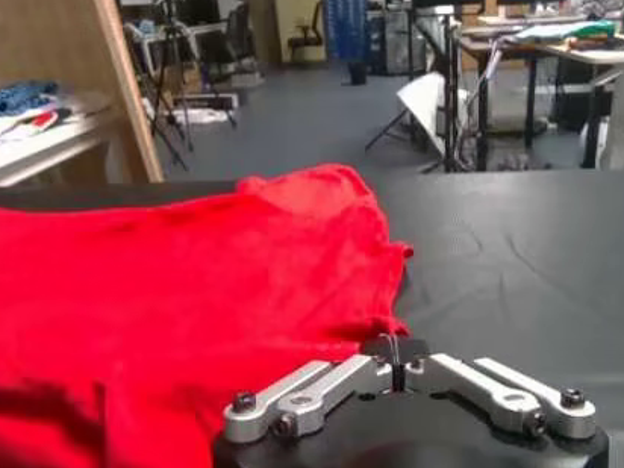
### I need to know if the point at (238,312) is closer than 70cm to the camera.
Yes

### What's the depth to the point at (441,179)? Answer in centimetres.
About 56.9cm

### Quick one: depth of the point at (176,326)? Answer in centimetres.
About 34.2cm

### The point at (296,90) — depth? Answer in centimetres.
About 562.8cm

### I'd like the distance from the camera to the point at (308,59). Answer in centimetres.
About 724.7cm

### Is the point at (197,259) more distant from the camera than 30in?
No

